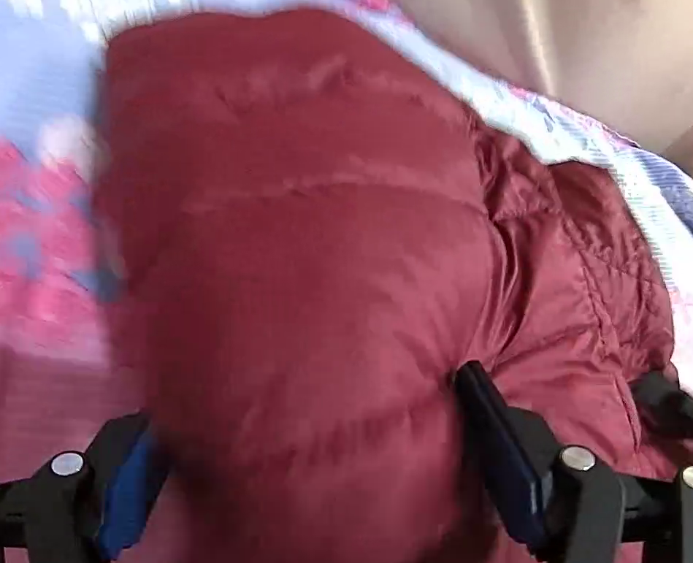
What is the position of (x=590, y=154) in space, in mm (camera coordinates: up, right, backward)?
(165, 335, -528)

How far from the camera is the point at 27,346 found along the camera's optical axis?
13.4 cm

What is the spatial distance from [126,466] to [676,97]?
82.6cm

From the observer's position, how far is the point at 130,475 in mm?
77

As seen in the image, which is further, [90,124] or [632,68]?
[632,68]

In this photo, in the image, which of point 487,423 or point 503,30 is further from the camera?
point 503,30

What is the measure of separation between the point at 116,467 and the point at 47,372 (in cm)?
8.7

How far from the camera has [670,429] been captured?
183 mm

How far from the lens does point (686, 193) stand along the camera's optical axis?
22.04 inches

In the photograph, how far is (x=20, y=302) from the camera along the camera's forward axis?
0.461 feet

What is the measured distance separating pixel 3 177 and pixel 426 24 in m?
0.457

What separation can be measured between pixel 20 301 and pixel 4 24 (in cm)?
20.6

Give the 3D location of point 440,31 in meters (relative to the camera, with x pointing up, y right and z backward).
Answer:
(0.289, 0.115, -0.458)

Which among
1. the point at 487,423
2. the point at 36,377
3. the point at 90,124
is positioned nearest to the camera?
the point at 487,423

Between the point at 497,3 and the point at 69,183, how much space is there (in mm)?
471

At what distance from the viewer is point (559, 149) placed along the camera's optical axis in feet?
1.555

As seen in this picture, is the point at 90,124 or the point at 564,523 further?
the point at 90,124

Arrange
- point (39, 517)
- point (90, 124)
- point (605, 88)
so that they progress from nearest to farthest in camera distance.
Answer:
1. point (39, 517)
2. point (90, 124)
3. point (605, 88)

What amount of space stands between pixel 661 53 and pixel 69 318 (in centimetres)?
73.8

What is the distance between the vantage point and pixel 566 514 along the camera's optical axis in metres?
0.066

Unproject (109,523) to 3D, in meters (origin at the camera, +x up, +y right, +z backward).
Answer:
(-0.044, -0.041, -0.063)

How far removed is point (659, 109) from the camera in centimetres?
57.4

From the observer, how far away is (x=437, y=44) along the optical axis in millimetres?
477
